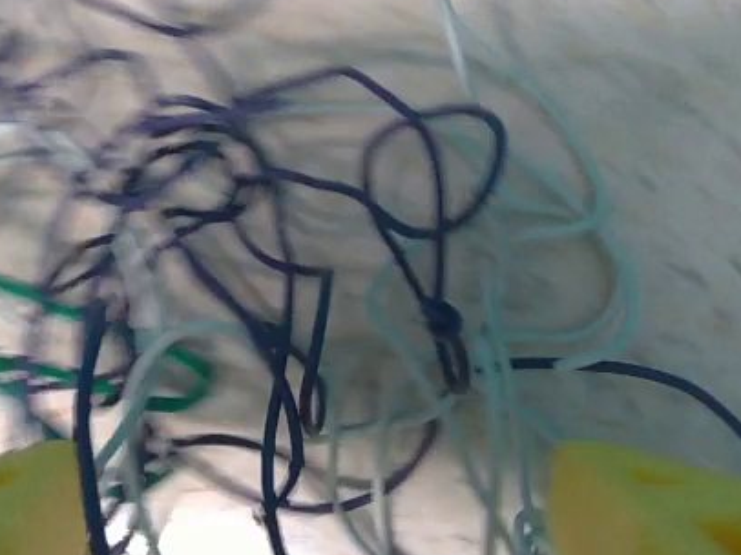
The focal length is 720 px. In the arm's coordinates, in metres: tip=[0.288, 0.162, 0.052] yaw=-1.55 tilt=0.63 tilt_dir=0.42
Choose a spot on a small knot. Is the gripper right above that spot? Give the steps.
Small knot: pixel (444, 322)
Where the gripper would land: (379, 421)
Error right in the image ~ 0.012 m
Error up in the image ~ 0.018 m
Image right, in the arm's axes = (cos(yaw), sin(yaw)) = (cos(-1.55), sin(-1.55)) = (0.021, -1.000)
Image up, in the arm's axes = (-sin(yaw), cos(yaw)) = (1.000, 0.021)
Move = error right * image right + error up * image up = 0.012 * (0.021, -1.000) + 0.018 * (1.000, 0.021) = (0.018, -0.012) m
Goal = tip + move = (0.288, 0.162) + (0.018, -0.012) = (0.306, 0.150) m
Distance to move = sqrt(0.018**2 + (-0.012)**2) = 0.022 m
Lined up (within 0.02 m)? 0.022 >= 0.02, so no
